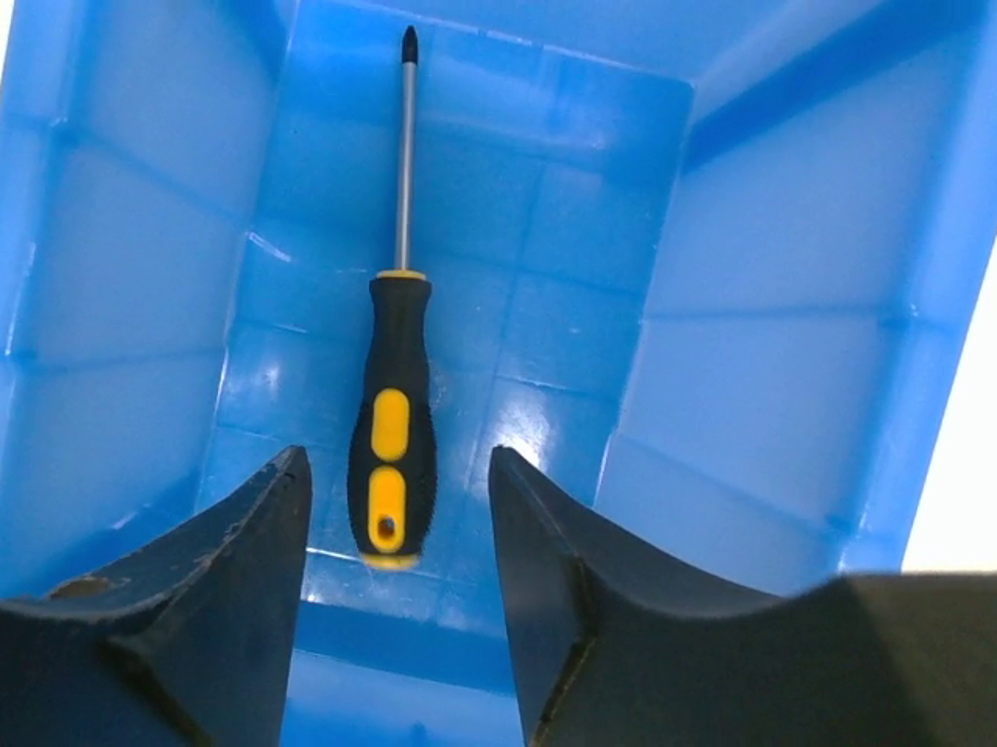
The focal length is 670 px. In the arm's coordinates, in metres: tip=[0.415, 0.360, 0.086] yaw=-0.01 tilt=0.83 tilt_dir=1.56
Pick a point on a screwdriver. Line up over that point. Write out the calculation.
Screwdriver: at (394, 459)
Where the gripper would land: (403, 437)
Offset right in the picture ~ -0.003 m
Offset up in the picture ~ -0.006 m
Picture right, in the arm's axes = (cos(yaw), sin(yaw)) = (cos(-0.01), sin(-0.01)) = (1.000, -0.010)
Picture up, in the arm's axes = (-sin(yaw), cos(yaw)) = (0.010, 1.000)
Move = offset right * picture right + offset up * picture up = -0.003 * (1.000, -0.010) + (-0.006) * (0.010, 1.000) = (-0.003, -0.006) m
Target = tip + move = (0.415, 0.360) + (-0.003, -0.006) = (0.412, 0.354) m
Length of the move = sqrt((-0.003)**2 + (-0.006)**2) = 0.007 m
Lined up already (within 0.02 m)? 0.007 < 0.02, so yes
